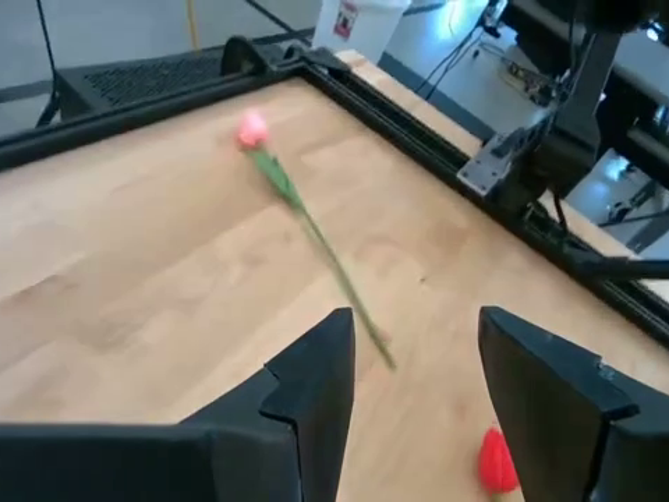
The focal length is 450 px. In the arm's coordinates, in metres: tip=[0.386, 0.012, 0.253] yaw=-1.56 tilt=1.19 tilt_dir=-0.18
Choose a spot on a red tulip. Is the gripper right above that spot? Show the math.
Red tulip: pixel (498, 474)
Going straight down, the gripper lands: below the image
Gap right in the image ≈ 0.201 m
Gap up in the image ≈ 0.072 m
Image right, in the arm's axes = (cos(yaw), sin(yaw)) = (cos(-1.56), sin(-1.56)) = (0.011, -1.000)
Image up, in the arm's axes = (-sin(yaw), cos(yaw)) = (1.000, 0.011)
Move = gap right · image right + gap up · image up = 0.201 · (0.011, -1.000) + 0.072 · (1.000, 0.011) = (0.074, -0.200) m
Target = tip + move = (0.386, 0.012) + (0.074, -0.200) = (0.460, -0.188) m
Length of the move = √(0.074² + (-0.200)²) = 0.213 m
Lined up (within 0.02 m)? 0.213 ≥ 0.02, so no
